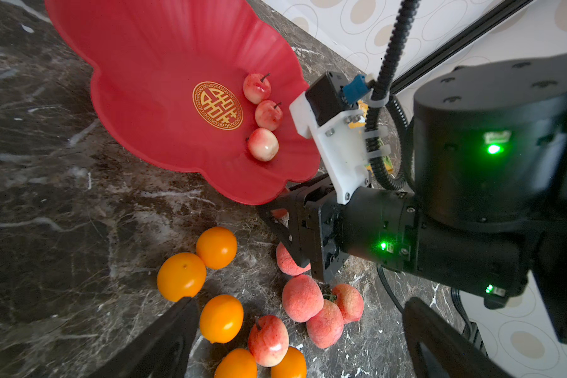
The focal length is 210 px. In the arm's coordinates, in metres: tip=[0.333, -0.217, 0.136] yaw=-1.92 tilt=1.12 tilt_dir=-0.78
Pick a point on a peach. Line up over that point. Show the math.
Peach: at (288, 266)
Where the gripper would land: (215, 309)
Error right in the image: about 0.068 m
Error up in the image: about 0.036 m
Image right, in the arm's axes = (cos(yaw), sin(yaw)) = (cos(-1.92), sin(-1.92)) = (-0.342, -0.940)
Image up, in the arm's axes = (-sin(yaw), cos(yaw)) = (0.940, -0.342)
Move = error right * image right + error up * image up = 0.068 * (-0.342, -0.940) + 0.036 * (0.940, -0.342) = (0.011, -0.076) m
Goal = tip + move = (0.333, -0.217) + (0.011, -0.076) = (0.344, -0.293) m
Distance to move = sqrt(0.011^2 + (-0.076)^2) = 0.077 m
Lined up before moving (within 0.02 m)? 0.077 >= 0.02, so no
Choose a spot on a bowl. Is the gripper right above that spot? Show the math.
Bowl: at (147, 82)
Where the gripper would land: (215, 309)
Error right in the image: about -0.092 m
Error up in the image: about 0.178 m
Image right, in the arm's axes = (cos(yaw), sin(yaw)) = (cos(-1.92), sin(-1.92)) = (-0.342, -0.940)
Image up, in the arm's axes = (-sin(yaw), cos(yaw)) = (0.940, -0.342)
Move = error right * image right + error up * image up = -0.092 * (-0.342, -0.940) + 0.178 * (0.940, -0.342) = (0.199, 0.026) m
Goal = tip + move = (0.333, -0.217) + (0.199, 0.026) = (0.532, -0.191) m
Distance to move = sqrt(0.199^2 + 0.026^2) = 0.201 m
Lined up (within 0.02 m)? 0.201 >= 0.02, so no
